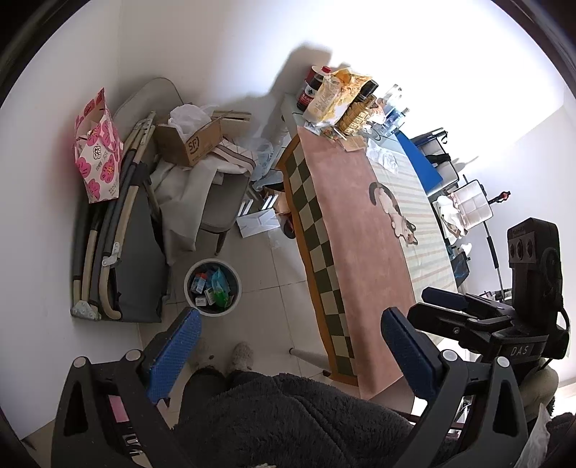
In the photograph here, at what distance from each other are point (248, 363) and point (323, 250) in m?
0.736

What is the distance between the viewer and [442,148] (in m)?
1.207

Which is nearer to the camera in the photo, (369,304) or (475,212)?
(369,304)

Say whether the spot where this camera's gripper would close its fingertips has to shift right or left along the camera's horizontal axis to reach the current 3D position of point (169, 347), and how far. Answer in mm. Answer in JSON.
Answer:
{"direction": "left", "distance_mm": 53}

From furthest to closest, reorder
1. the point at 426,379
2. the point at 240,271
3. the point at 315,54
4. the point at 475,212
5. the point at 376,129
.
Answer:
the point at 475,212, the point at 240,271, the point at 376,129, the point at 315,54, the point at 426,379

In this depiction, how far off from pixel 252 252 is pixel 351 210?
0.739 m

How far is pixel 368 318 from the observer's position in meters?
0.572

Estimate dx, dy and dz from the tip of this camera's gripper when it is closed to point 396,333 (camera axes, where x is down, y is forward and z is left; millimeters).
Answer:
(10, -39, -53)

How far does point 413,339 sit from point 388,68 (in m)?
1.127

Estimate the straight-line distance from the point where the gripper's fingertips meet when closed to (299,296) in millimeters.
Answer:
1201

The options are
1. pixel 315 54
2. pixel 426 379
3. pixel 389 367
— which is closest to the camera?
pixel 426 379

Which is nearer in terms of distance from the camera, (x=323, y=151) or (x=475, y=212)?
(x=323, y=151)

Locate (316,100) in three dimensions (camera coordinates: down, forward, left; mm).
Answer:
(-517, 681, -102)

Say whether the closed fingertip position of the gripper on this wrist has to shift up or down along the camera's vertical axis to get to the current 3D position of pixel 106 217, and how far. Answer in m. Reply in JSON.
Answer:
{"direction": "up", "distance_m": 0.091}

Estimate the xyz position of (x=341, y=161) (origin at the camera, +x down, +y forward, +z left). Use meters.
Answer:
(-0.295, 0.754, -0.194)

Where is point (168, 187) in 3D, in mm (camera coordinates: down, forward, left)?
(-189, 671, 420)

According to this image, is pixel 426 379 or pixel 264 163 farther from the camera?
pixel 264 163

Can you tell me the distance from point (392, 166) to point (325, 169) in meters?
0.419

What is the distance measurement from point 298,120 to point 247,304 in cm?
94.3

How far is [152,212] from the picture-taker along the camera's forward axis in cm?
68.9

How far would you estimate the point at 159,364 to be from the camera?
0.070 m

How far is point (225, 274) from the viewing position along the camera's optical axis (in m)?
0.954

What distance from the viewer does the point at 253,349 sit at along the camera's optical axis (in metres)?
1.082

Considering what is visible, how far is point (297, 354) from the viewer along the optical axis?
106.9 cm

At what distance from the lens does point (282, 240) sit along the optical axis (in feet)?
4.528

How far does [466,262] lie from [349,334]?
245.6cm

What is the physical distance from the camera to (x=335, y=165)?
2.398ft
